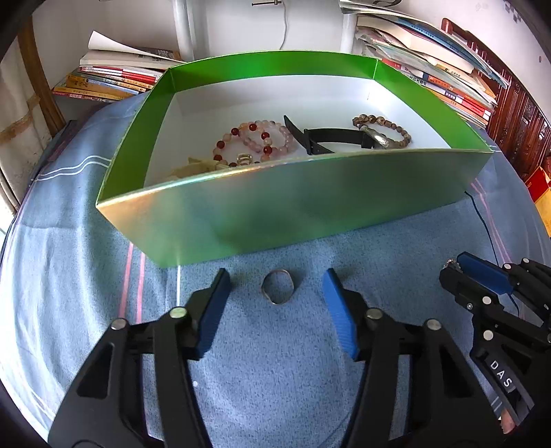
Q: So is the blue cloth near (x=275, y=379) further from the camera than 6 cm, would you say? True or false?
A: True
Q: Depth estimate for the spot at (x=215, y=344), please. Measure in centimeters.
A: Somewhere near 10.6 cm.
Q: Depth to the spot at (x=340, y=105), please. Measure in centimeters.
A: 25.2 cm, roughly.
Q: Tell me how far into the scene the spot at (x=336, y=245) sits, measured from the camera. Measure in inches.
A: The depth is 5.6 in.
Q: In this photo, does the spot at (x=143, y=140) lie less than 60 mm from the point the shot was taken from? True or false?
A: False
